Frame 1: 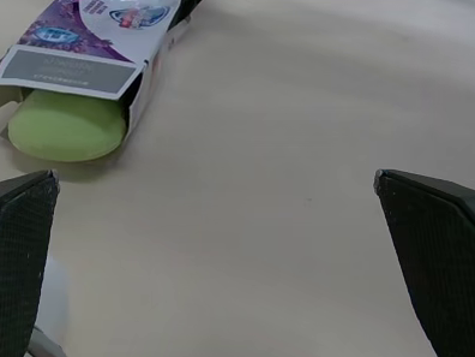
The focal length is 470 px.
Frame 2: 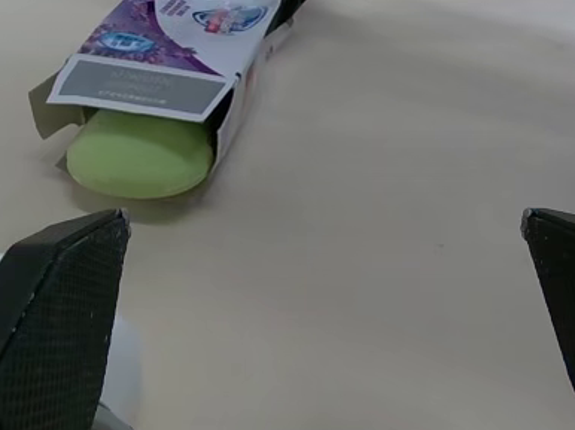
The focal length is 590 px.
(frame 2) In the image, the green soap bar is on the left.
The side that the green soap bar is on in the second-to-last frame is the left.
